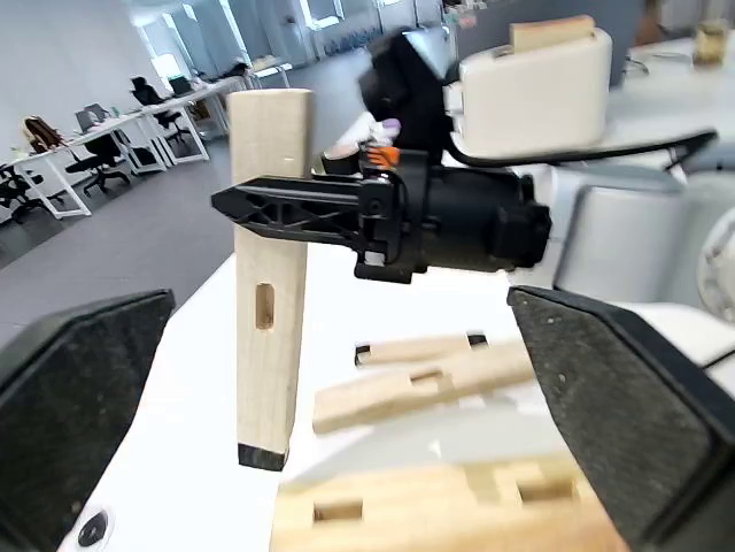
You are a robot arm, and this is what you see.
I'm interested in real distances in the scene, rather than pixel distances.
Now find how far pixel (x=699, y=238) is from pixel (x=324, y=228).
15.3cm
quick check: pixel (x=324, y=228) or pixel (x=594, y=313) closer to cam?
pixel (x=594, y=313)
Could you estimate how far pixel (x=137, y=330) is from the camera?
8.1cm
